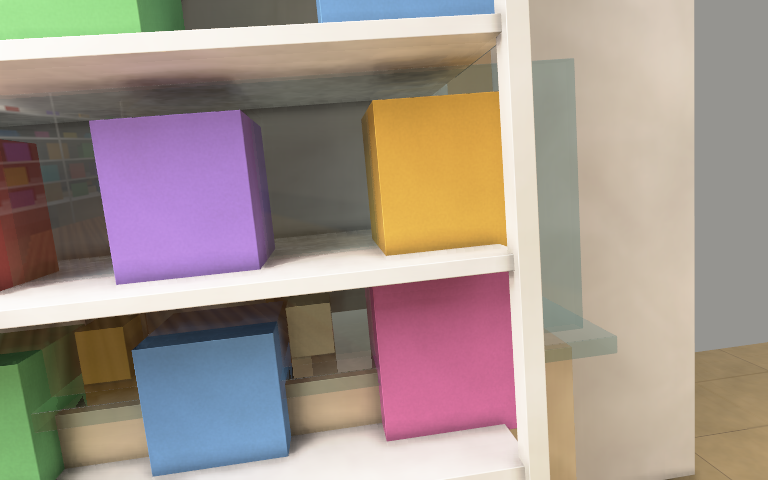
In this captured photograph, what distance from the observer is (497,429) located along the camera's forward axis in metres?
1.02

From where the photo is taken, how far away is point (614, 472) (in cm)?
179.3

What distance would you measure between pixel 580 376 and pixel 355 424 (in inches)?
39.57

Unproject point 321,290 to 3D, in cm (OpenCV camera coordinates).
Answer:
(-10.5, 8.5, 80.6)

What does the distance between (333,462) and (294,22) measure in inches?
44.08

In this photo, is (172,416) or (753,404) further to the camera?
(753,404)

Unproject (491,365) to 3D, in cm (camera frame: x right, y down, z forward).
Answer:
(22.8, 26.7, 102.1)

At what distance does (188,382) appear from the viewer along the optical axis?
948 mm

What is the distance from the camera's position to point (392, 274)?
2.680 ft

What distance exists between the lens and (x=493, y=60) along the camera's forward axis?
1.55 metres

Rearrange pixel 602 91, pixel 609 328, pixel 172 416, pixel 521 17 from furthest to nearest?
pixel 609 328, pixel 602 91, pixel 172 416, pixel 521 17

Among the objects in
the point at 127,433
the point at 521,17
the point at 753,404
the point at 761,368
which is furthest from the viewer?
the point at 761,368

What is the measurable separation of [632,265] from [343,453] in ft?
4.09

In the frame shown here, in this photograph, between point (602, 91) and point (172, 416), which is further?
point (602, 91)

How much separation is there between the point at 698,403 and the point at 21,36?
112.91 inches

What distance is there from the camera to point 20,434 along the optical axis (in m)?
0.92

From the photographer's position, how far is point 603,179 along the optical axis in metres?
1.65

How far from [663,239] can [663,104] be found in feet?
1.53

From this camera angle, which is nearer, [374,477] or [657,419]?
[374,477]

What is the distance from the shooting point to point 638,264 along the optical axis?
170.1cm

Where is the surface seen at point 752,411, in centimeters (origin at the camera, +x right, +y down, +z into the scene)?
(171.1, 79.7, 223.4)

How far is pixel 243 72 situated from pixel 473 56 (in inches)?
17.52

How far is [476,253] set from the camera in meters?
0.88
